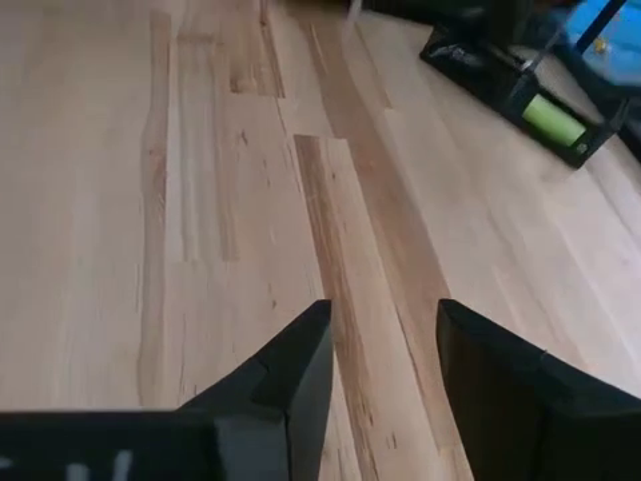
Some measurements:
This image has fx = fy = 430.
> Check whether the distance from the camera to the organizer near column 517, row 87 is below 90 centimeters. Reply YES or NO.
YES
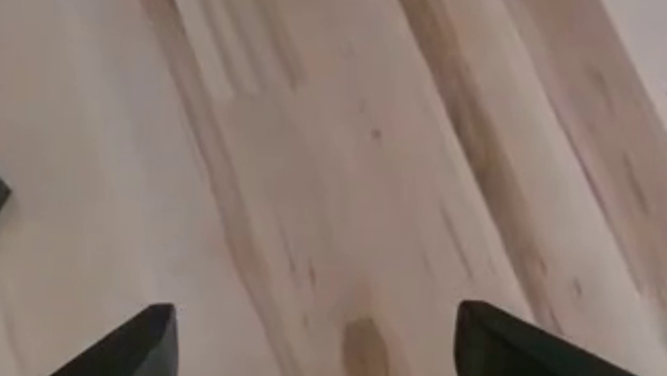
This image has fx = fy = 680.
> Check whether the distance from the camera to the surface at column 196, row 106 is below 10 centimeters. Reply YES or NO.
NO
